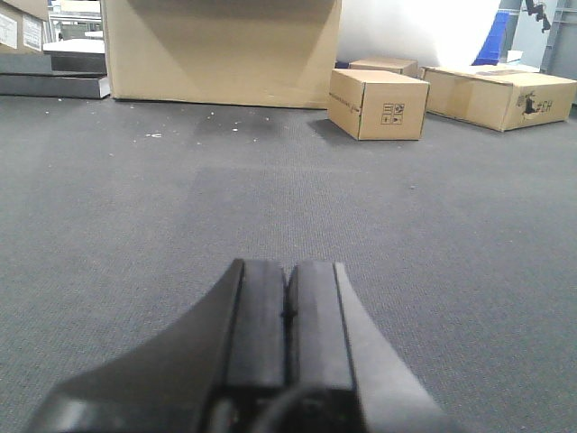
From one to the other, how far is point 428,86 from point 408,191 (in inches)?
10.04

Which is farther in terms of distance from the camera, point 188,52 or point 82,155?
point 188,52

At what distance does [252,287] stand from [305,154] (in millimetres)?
554

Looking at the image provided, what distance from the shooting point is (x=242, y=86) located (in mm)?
893

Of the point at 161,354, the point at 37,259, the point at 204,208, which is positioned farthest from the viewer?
the point at 204,208

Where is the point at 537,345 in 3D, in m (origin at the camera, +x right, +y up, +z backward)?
(0.175, -0.100, -0.302)

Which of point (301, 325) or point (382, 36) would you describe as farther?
point (382, 36)

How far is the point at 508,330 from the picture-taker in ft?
1.029

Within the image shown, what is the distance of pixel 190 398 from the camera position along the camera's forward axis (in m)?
0.062

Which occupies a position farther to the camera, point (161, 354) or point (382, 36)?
point (382, 36)

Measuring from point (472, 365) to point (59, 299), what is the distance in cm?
27.8

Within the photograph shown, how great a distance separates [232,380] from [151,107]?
2.730 feet

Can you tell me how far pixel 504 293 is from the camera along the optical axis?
1.165ft

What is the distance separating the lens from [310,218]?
456 mm

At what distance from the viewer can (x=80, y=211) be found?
0.440m

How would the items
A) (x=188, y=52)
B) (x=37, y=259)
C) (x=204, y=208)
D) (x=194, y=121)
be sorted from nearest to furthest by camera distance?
(x=37, y=259)
(x=204, y=208)
(x=194, y=121)
(x=188, y=52)

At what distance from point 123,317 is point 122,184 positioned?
239mm

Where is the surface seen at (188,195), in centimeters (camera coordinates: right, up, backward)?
(-9.8, 0.1, -49.3)

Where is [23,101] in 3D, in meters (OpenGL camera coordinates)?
(-0.465, 0.174, -0.829)

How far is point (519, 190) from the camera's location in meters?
0.564

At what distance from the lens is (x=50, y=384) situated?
0.813 feet

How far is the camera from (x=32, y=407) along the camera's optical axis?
0.766 ft

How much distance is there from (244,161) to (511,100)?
0.527 m
